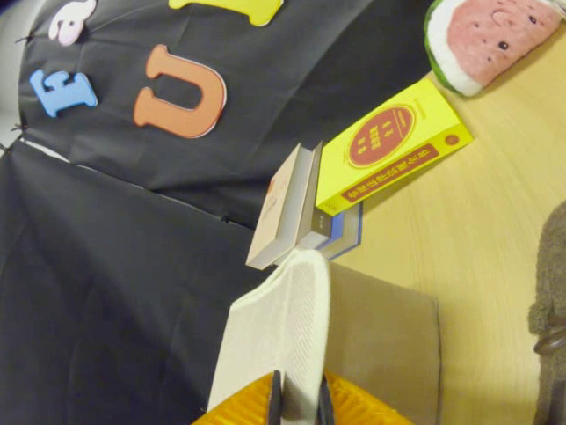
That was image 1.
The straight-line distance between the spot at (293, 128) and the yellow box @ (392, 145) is 16.4 inches.
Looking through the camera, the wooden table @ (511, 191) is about 8.7 inches away.
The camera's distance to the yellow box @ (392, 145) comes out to 14.9 inches.
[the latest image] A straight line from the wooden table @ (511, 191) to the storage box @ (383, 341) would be 8.5 inches long.
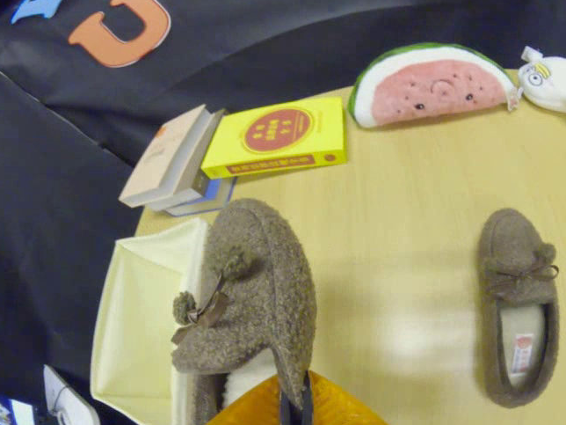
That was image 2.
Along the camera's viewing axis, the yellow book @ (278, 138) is 19.5 inches out.
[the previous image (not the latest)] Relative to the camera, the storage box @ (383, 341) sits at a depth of 6.7 inches.
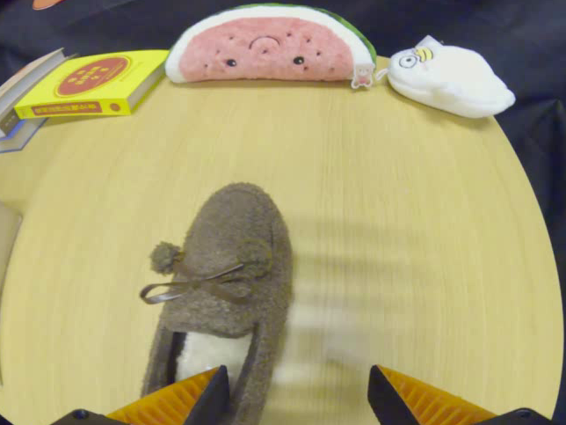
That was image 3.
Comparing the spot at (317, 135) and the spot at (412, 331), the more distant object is the spot at (317, 135).
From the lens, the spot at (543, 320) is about 7.8 inches away.
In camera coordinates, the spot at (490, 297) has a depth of 8.6 inches.
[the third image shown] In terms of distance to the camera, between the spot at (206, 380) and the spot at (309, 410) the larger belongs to the spot at (309, 410).
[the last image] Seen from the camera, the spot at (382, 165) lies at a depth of 12.1 inches.
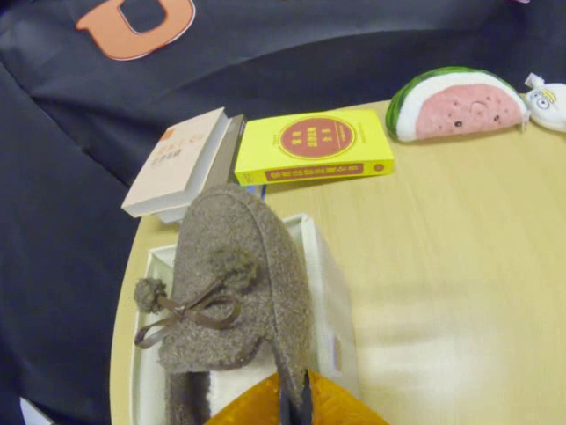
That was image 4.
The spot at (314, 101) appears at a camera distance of 28.0 inches.
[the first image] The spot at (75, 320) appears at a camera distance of 28.7 inches.
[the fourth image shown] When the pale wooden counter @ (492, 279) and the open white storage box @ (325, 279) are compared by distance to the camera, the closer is the open white storage box.
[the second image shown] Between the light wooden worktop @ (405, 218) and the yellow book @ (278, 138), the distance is 10.7 inches.
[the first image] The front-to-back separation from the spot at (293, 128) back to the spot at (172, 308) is 5.3 inches.
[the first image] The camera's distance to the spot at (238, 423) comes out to 3.0 inches.
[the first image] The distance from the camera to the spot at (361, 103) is 25.2 inches.
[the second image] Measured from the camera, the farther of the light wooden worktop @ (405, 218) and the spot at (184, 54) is the spot at (184, 54).
